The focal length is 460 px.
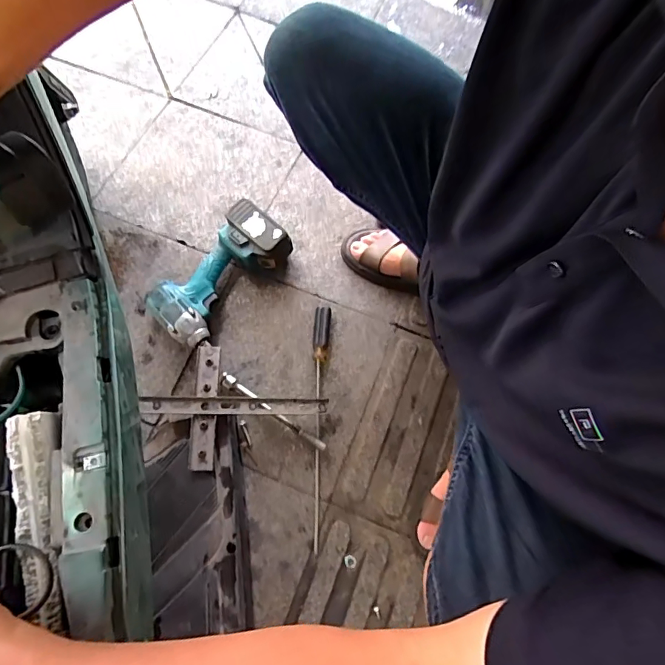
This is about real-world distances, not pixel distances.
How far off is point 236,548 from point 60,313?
40.8 centimetres

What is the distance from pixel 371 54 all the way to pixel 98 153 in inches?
25.25

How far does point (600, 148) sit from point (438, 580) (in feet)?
1.006

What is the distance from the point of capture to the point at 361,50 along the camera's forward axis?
46.2cm

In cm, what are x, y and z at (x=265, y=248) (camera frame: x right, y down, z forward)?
(-10.9, -13.6, 74.5)

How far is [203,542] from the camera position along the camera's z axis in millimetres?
657

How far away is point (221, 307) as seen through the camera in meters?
0.789

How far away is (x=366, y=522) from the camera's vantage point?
2.280ft

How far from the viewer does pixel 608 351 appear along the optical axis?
235 millimetres

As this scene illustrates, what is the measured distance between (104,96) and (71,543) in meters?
0.888

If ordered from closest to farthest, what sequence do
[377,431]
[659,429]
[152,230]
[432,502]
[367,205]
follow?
[659,429], [367,205], [432,502], [377,431], [152,230]

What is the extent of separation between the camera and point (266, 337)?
777 millimetres

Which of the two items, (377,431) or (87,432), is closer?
(87,432)

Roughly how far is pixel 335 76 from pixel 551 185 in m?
0.303

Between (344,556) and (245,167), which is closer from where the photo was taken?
(344,556)

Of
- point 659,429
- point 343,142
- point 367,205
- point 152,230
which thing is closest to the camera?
point 659,429

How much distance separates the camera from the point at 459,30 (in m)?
1.065

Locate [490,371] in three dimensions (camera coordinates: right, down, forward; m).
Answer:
(0.119, 0.029, 0.348)

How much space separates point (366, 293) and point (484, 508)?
47.5 cm

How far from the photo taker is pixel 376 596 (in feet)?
2.202

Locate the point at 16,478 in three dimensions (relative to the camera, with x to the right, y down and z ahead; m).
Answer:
(-0.263, 0.121, 0.382)

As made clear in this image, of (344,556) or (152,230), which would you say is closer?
(344,556)

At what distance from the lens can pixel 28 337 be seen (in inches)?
16.88
